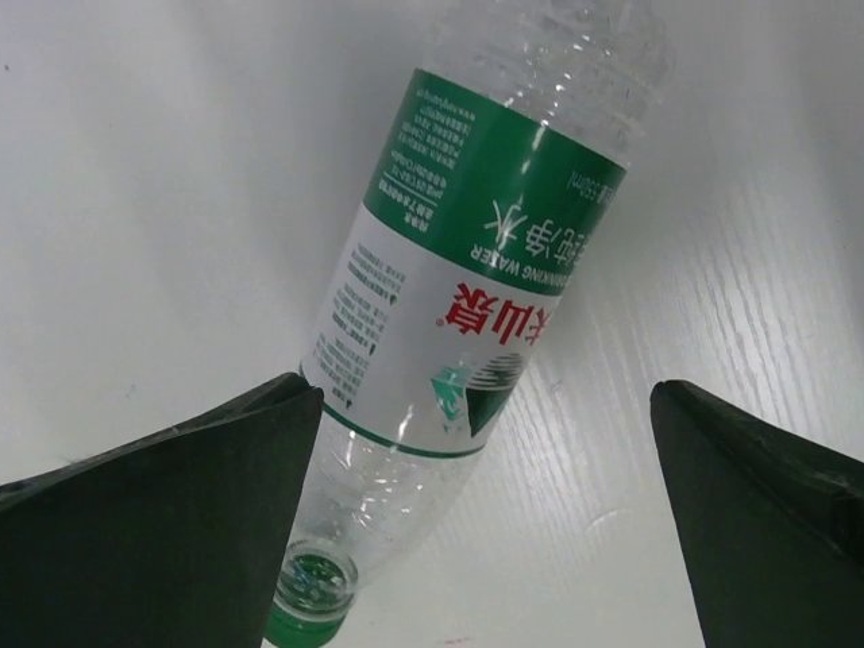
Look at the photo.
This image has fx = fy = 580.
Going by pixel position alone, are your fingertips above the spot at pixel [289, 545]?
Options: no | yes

yes

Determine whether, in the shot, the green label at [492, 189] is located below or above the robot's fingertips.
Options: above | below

above

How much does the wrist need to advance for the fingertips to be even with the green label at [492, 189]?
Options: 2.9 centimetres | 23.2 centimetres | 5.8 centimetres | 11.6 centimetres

2.9 centimetres

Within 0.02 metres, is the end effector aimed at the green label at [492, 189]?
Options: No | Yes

No

